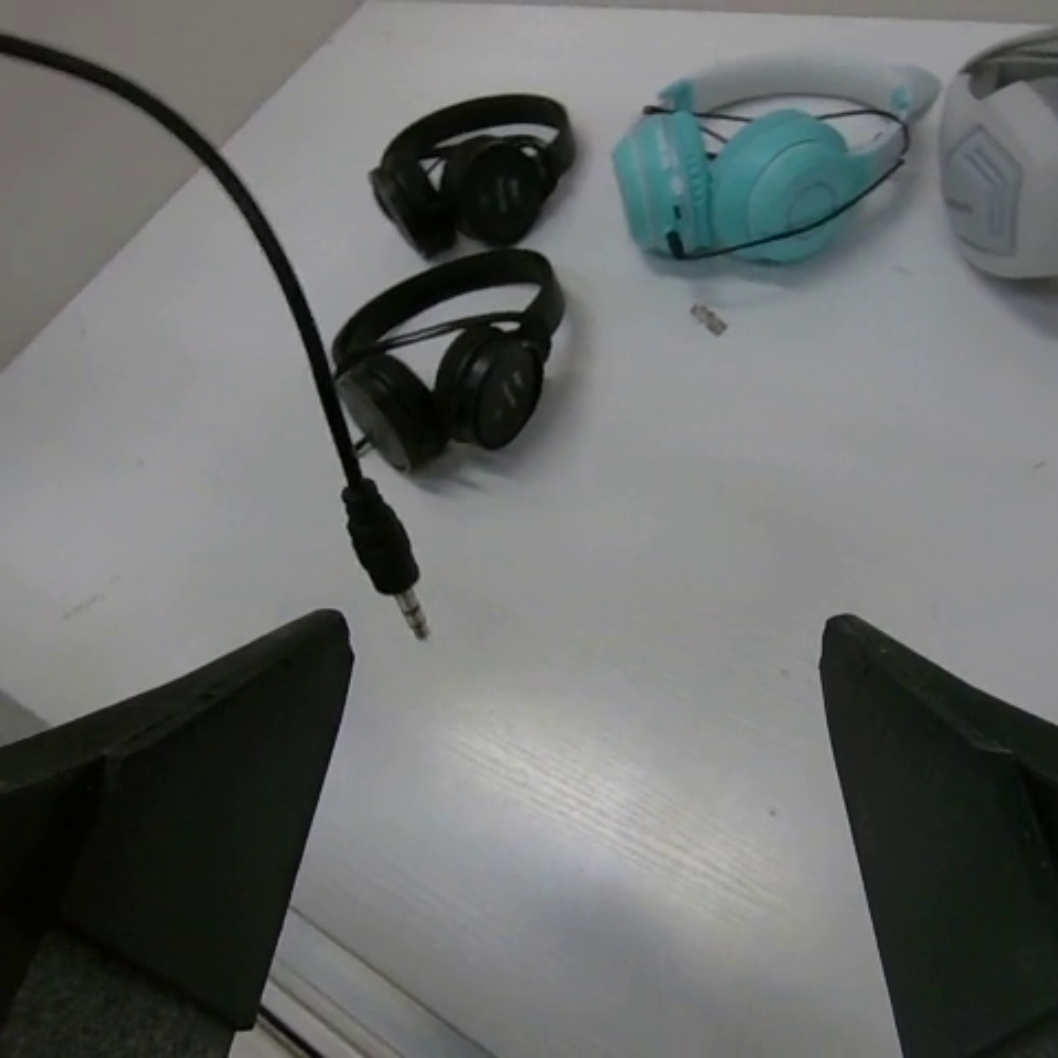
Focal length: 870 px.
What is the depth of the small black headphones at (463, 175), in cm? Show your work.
Physical size ~ 14.2 cm
Opposite edges: (374, 188), (575, 160)
Apparent size = sqrt((575 - 374)**2 + (188 - 160)**2) = 203 px
Depth = focal length * physical size / apparent size = 870 * 14.2 / 203 = 60.9 cm
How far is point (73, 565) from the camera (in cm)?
55.0
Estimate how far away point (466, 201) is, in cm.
56.6
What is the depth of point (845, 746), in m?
0.133
